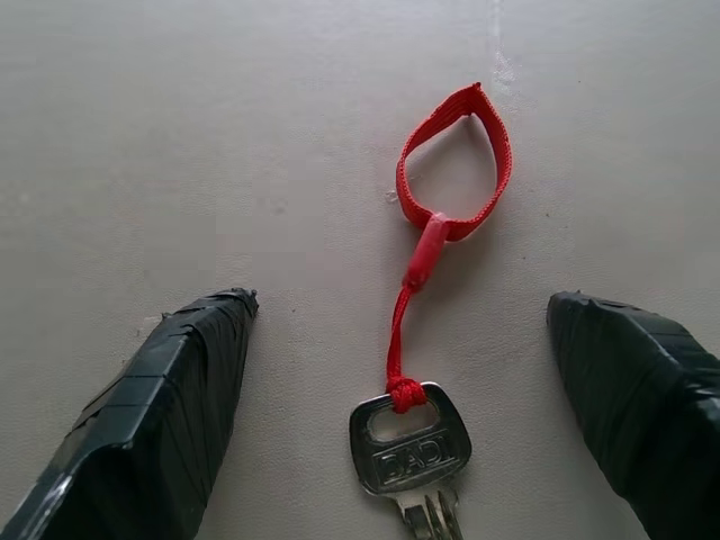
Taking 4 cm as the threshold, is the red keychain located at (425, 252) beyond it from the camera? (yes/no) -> yes
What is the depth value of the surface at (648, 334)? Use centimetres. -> 6.9 cm
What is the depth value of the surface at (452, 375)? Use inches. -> 3.9 in
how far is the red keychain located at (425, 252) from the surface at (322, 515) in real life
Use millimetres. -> 59 mm
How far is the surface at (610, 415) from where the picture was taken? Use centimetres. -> 7.6 cm
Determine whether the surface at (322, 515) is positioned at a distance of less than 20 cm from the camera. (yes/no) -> yes
